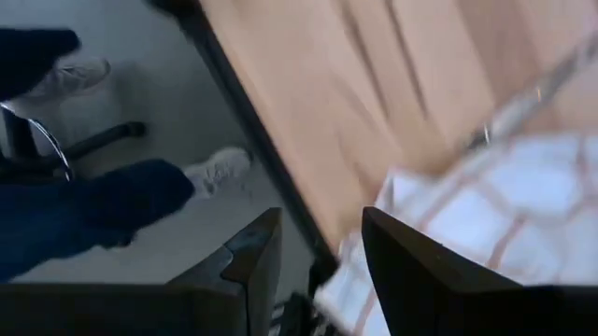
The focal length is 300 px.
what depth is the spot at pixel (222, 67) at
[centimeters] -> about 25.8 cm
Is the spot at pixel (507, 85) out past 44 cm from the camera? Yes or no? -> no
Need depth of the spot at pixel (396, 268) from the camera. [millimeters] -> about 79 mm
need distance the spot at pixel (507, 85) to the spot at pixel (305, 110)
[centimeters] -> about 17.0 cm
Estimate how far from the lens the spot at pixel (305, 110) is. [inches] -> about 10.3 in
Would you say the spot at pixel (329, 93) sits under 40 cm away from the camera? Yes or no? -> yes
